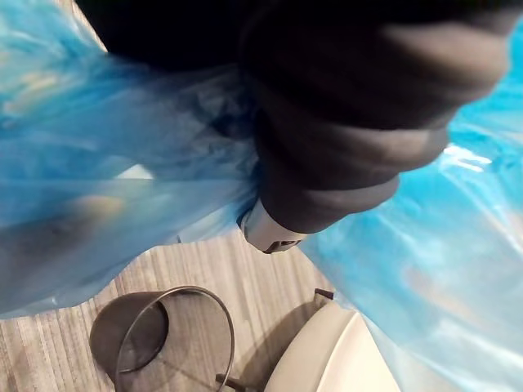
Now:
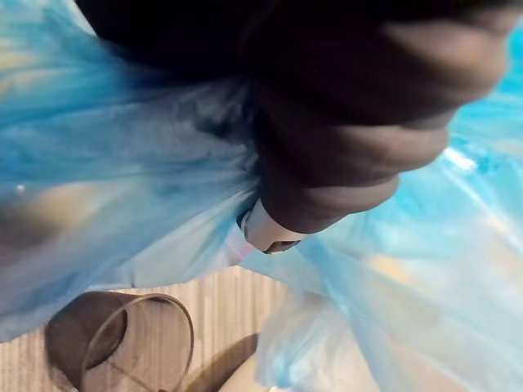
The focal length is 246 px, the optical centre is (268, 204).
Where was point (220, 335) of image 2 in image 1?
[266, 311]
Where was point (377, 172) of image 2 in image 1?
on the gripper
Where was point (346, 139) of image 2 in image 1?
on the gripper
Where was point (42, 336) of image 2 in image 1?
[88, 346]
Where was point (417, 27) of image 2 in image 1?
on the gripper
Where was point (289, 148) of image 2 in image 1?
on the gripper
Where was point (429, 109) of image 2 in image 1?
on the gripper
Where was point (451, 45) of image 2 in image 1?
on the gripper
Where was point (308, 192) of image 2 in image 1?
on the gripper
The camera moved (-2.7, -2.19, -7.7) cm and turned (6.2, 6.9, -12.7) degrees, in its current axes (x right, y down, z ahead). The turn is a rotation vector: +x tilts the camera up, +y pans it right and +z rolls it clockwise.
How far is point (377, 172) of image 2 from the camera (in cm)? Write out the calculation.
In image 1: it moves with the camera, so can't triangulate
Depth by eye ≈ 6.3 cm
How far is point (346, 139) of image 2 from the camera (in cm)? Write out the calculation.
In image 1: it moves with the camera, so can't triangulate
Depth by eye ≈ 5.8 cm
